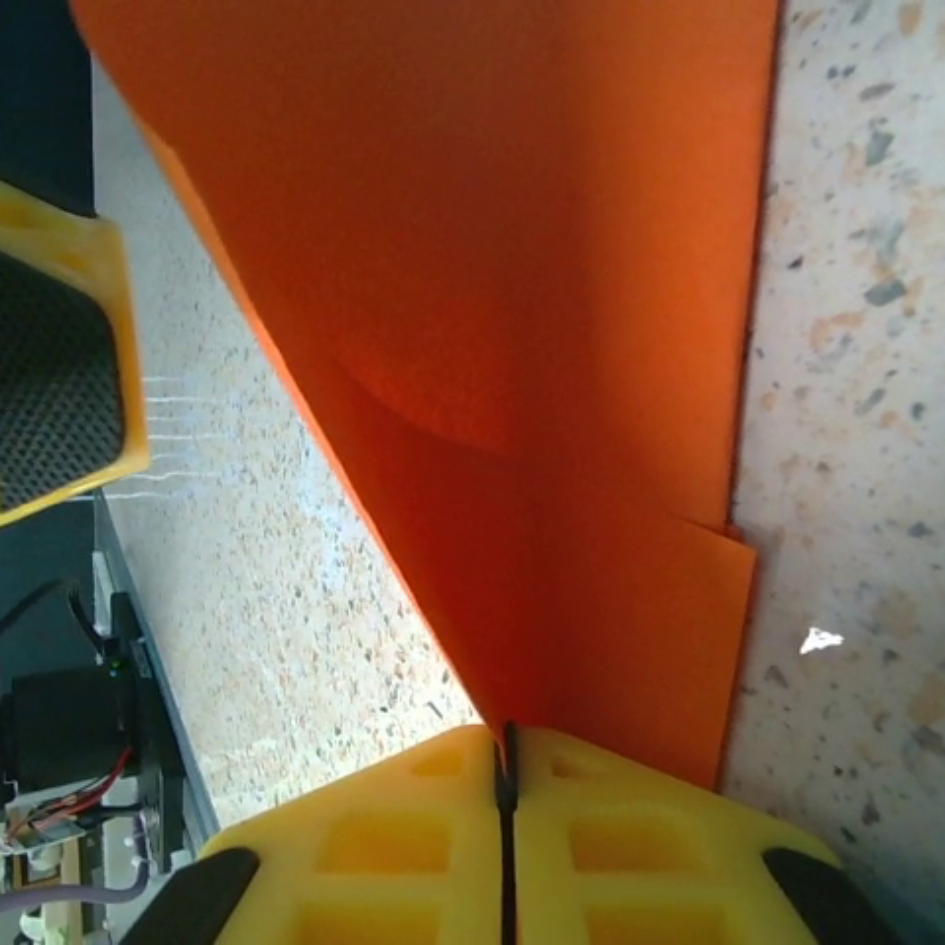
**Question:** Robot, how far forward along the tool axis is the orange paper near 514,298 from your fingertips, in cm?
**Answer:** Still 1.7cm.

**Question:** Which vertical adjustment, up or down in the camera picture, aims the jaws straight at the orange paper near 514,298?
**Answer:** Direction: up.

